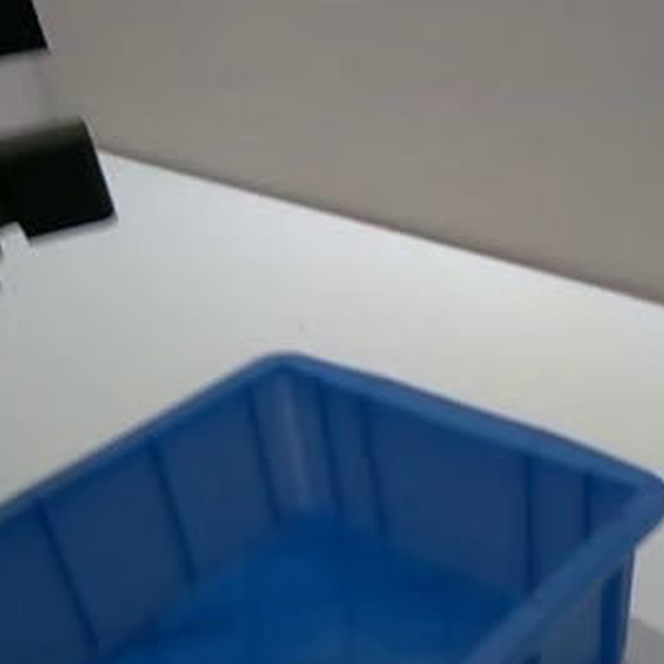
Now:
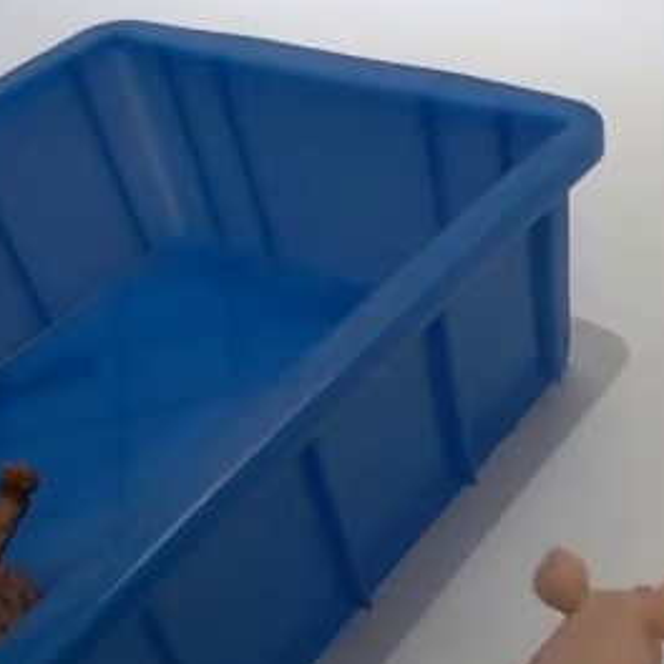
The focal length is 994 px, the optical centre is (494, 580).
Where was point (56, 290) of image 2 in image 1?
[206, 555]
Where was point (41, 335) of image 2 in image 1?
[189, 590]
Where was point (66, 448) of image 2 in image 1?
out of view
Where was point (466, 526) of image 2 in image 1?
out of view
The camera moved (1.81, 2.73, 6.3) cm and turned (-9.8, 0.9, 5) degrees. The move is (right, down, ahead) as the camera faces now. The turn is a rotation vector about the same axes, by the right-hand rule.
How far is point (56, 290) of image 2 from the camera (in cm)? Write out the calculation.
Same point in image 1: (206, 555)
Lens distortion: small
Corrected for the turn = (206, 555) rotated by (9.8, -0.9, -5) degrees = (175, 409)
Shift in x = 175 − 56 = 119 px
Pixels from centre = 175 − 494 = -319 px
Depth = (focal length × move right − pixels from centre × move ahead) / shift = (994 × 1.81 − (-319) × 6.3) / 119 = (1799.14 − (-2009.7)) / 119 = 3808.84 / 119 = 32.0 cm
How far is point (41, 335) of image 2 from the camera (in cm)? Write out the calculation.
Same point in image 1: (189, 590)
Lens distortion: small
Corrected for the turn = (189, 590) rotated by (9.8, -0.9, -5) degrees = (163, 446)
Shift in x = 163 − 41 = 122 px
Pixels from centre = 163 − 494 = -331 px
Depth = (focal length × move right − pixels from centre × move ahead) / shift = (994 × 1.81 − (-331) × 6.3) / 122 = (1799.14 − (-2085.3)) / 122 = 3884.44 / 122 = 31.8 cm
